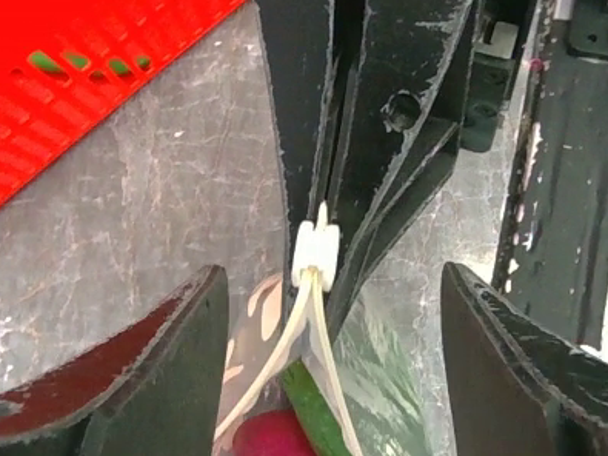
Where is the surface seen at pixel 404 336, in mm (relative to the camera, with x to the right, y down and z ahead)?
(60, 64, 397)

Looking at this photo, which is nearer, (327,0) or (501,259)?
(327,0)

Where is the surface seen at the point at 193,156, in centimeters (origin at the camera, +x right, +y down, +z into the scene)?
(-7.4, -4.9, 45.3)

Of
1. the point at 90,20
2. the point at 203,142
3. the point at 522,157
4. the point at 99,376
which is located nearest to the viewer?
the point at 99,376

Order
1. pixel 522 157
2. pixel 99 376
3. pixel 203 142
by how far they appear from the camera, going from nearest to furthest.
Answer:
pixel 99 376, pixel 522 157, pixel 203 142

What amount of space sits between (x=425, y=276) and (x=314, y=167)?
256mm

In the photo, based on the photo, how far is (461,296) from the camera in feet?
0.410

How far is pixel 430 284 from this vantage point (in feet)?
1.322

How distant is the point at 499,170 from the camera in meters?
0.412

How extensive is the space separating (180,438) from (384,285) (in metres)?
0.309

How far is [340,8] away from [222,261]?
0.303 m

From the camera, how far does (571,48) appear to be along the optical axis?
41.5 cm

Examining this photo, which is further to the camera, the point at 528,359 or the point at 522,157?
the point at 522,157

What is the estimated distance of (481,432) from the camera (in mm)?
108

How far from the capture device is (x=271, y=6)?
14.3cm

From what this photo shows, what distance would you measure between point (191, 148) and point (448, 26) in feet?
1.117

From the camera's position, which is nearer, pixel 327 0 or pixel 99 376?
pixel 99 376

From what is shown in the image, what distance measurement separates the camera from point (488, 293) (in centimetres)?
12.4

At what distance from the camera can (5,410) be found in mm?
77

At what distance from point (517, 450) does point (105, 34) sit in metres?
0.369

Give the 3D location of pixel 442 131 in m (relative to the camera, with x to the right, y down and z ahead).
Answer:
(0.039, -0.027, 0.185)

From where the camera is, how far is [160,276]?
17.15 inches

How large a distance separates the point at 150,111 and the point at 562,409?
43.0 cm
